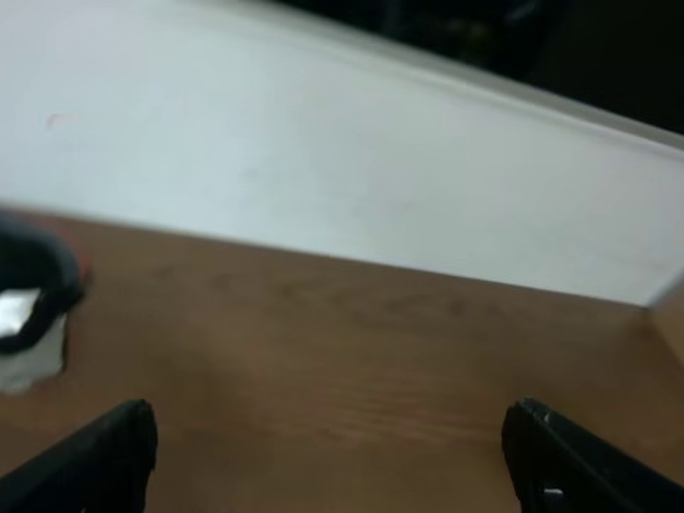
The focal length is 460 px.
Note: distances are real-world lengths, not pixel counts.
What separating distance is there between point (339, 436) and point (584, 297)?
2.391ft

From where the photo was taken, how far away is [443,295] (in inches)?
35.49

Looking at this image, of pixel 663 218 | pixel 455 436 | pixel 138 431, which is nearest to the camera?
pixel 138 431

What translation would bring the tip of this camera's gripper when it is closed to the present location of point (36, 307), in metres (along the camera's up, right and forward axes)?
(-0.023, -0.343, 0.417)

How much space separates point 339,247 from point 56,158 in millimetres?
473

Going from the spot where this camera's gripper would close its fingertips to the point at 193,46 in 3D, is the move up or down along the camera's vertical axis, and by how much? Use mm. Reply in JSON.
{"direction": "up", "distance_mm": 302}

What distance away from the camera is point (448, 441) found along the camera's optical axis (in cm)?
67.3

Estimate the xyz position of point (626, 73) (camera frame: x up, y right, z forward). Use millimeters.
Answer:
(296, 459, 751)

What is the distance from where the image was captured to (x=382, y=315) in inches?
31.82

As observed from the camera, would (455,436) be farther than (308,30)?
Yes

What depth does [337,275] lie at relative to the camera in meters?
0.843

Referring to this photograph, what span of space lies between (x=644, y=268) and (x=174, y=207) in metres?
0.979

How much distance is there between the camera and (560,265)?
38.26 inches

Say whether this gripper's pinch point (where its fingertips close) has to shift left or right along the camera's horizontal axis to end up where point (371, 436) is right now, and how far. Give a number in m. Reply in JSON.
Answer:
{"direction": "right", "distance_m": 0.043}

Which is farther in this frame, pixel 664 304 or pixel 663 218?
pixel 664 304

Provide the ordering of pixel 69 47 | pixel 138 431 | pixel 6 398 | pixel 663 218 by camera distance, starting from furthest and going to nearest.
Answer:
pixel 663 218 > pixel 69 47 > pixel 6 398 > pixel 138 431

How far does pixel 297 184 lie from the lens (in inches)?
29.45

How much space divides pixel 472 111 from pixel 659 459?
26.14 inches

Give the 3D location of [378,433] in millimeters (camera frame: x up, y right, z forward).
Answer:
(-247, 50, 644)

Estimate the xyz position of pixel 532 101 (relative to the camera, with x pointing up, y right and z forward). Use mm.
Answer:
(234, 288, 706)

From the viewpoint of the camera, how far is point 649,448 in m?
0.799

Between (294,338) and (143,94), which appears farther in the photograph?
(294,338)

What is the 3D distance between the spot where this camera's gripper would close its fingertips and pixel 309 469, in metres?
0.535

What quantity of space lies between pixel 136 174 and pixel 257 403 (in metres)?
0.389

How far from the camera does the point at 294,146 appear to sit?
2.296 ft

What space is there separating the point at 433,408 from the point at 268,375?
0.844ft

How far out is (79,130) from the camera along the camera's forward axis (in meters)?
0.639
